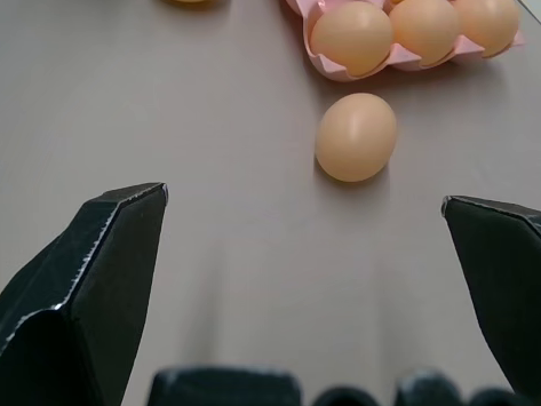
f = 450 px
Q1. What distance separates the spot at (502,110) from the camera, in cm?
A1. About 27.6 cm.

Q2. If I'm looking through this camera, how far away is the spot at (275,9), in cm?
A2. Roughly 28.8 cm.

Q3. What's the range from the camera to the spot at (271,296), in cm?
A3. It's roughly 20.0 cm from the lens.

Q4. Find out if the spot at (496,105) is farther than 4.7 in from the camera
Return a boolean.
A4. true

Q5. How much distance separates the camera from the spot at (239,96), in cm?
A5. Roughly 24.8 cm from the viewpoint.

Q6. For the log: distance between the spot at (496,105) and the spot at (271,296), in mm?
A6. Estimated: 191 mm.

